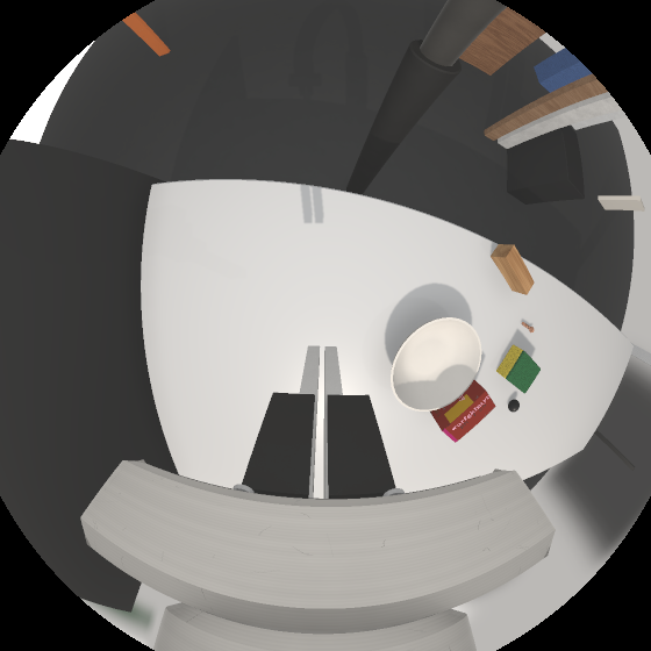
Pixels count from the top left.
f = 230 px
<question>Robot, is the bowl at [436, 364] under 39 centimeters from your finger tips?</question>
<answer>Yes.</answer>
<question>How far is it, along the gripper's heading, from the fingertips to the block at [513, 267]? [centimetres]</question>
<answer>8.7</answer>
<question>For the fingertips, which is closer: the sponge at [519, 369] or the box at [464, 412]?</question>
<answer>box</answer>
<question>does the tool need to go right to center on the block at [513, 267]</question>
<answer>Yes.</answer>
